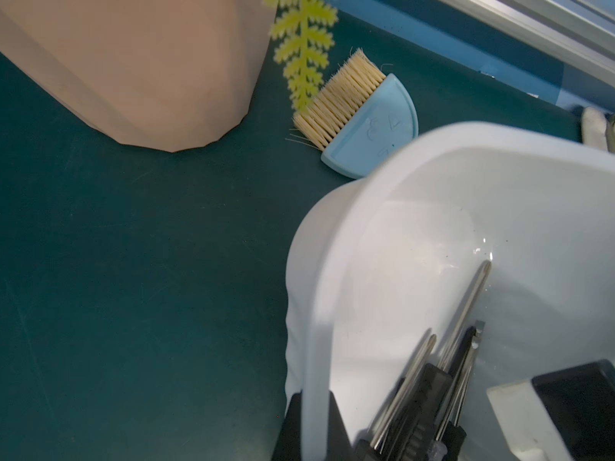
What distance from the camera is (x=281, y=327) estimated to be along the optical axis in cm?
18.9

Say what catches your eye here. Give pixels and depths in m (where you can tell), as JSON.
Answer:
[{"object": "blue brush", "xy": [371, 131], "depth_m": 0.237}, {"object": "storage box", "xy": [465, 136]}]

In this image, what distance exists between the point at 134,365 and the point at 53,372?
45 mm

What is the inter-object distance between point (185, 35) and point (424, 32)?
258 mm

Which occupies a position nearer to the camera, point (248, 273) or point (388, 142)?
point (248, 273)

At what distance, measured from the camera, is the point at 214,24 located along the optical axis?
0.407ft

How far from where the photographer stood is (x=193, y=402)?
169 millimetres

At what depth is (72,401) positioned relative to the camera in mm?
157

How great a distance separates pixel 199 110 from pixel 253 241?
9.0 centimetres

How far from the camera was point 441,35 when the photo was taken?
0.274 m

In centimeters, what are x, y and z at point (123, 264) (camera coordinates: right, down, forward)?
(-12.7, 2.2, 18.0)

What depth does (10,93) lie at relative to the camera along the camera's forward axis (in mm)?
191

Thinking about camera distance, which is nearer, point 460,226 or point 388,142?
point 460,226

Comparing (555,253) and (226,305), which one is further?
(226,305)

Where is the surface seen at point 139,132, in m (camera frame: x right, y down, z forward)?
(-0.109, -0.059, 0.172)

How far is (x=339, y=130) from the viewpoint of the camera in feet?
0.755

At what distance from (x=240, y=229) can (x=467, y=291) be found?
0.166 m

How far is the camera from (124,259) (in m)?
0.181
